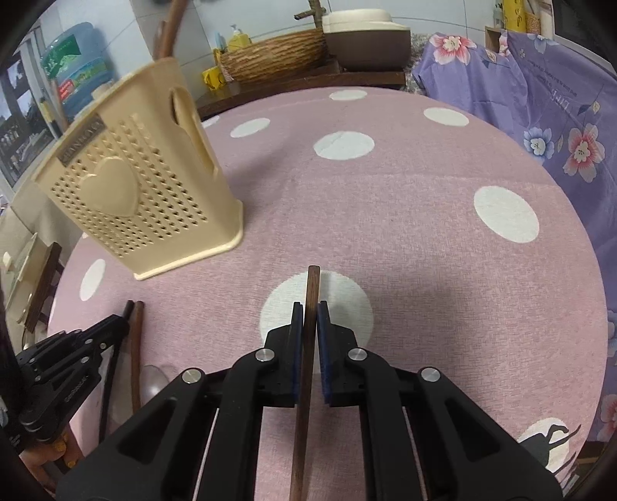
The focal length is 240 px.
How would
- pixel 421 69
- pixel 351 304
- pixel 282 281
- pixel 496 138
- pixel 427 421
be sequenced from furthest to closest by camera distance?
1. pixel 421 69
2. pixel 496 138
3. pixel 282 281
4. pixel 351 304
5. pixel 427 421

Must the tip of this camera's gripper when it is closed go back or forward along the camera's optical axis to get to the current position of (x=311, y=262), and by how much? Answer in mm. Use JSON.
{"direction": "forward", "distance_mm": 38}

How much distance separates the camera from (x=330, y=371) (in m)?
0.07

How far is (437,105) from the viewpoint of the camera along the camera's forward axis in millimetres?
294

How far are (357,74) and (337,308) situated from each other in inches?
24.27

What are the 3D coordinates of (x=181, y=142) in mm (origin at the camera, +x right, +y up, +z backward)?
(-78, 65, -119)

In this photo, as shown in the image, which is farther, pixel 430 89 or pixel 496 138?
pixel 430 89

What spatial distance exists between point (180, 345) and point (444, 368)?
0.18m

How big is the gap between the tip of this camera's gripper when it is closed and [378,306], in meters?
0.04

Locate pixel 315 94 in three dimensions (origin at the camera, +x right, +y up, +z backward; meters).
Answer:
(0.012, 0.310, -0.402)

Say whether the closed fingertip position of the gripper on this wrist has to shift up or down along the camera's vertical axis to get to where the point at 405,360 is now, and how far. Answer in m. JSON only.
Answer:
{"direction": "down", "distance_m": 0.026}

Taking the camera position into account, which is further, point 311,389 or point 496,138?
point 496,138

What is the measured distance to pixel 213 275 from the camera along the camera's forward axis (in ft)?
0.59

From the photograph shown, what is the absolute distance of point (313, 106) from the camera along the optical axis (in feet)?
1.16

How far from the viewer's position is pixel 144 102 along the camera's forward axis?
0.09 m

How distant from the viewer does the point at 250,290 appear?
16.4cm

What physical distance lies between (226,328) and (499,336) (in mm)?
180

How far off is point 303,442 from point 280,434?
0.02 metres

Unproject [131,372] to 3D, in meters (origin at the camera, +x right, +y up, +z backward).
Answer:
(-0.148, -0.103, -0.135)

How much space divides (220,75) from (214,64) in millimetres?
159

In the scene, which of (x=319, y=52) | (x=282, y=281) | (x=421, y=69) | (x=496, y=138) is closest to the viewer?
(x=282, y=281)

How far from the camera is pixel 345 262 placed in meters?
0.16

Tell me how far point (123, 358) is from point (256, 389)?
6.96 inches

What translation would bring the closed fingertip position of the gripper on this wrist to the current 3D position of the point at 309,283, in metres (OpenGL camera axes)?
(-0.001, 0.015, -0.014)

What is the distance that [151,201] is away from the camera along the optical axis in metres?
0.14

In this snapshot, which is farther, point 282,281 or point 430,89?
point 430,89

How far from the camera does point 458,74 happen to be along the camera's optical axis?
15.08 inches
